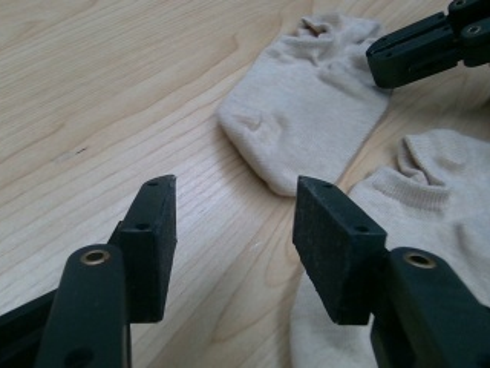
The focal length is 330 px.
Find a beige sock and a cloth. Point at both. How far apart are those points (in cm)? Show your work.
Beige sock: pixel (299, 112), depth: about 19.2 cm
Cloth: pixel (447, 203), depth: about 15.4 cm
Difference across the image: about 7.8 cm
Depth difference = 19.2 - 15.4 = 3.8 cm
Total distance = sqrt(difference across the image^2 + depth difference^2) = sqrt(7.8^2 + 3.8^2) = 8.7 cm
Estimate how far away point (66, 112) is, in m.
0.180
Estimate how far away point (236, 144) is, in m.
0.174
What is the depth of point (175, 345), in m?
0.121
